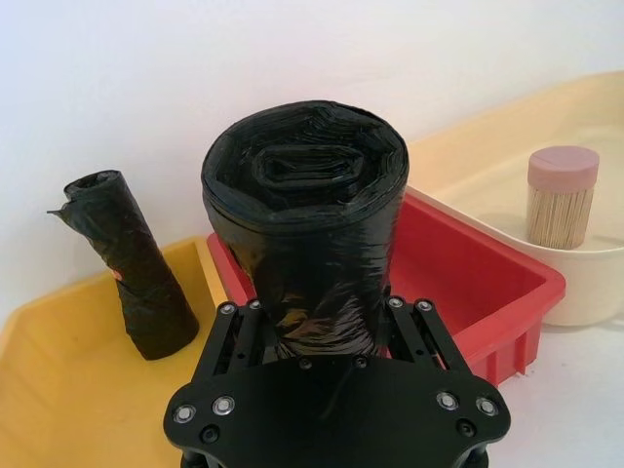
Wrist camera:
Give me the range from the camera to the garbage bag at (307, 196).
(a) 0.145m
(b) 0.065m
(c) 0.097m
c
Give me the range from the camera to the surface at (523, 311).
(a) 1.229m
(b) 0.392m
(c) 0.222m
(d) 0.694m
c
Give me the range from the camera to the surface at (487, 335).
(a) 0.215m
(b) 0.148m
a
